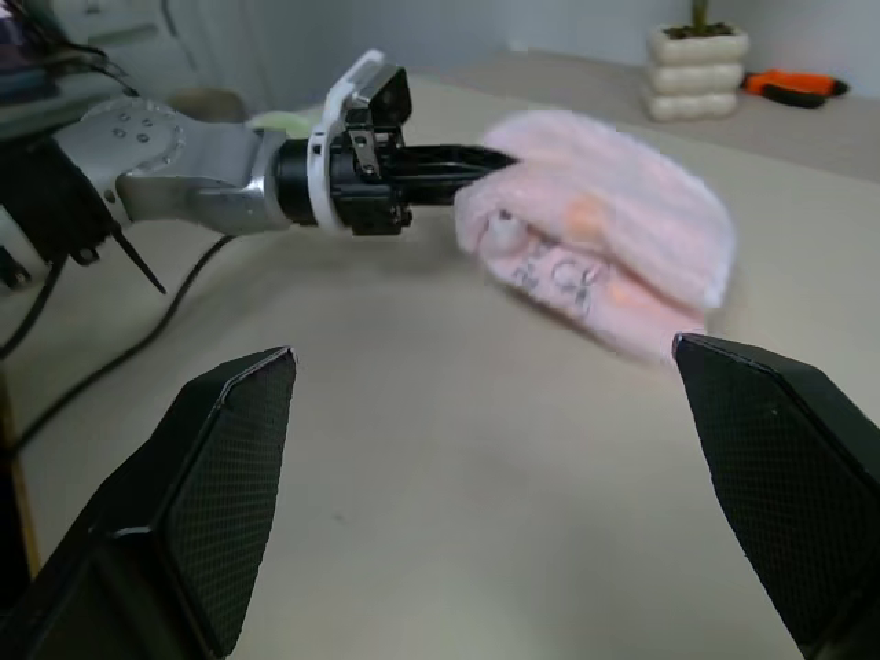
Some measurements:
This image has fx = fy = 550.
**Question:** Any idea how wide the pink cloth located at (594, 226) is, in mm?
**Answer:** 137

**Question:** What distance is the pink cloth located at (594, 226) from the camera at, in mm?
**Answer:** 291

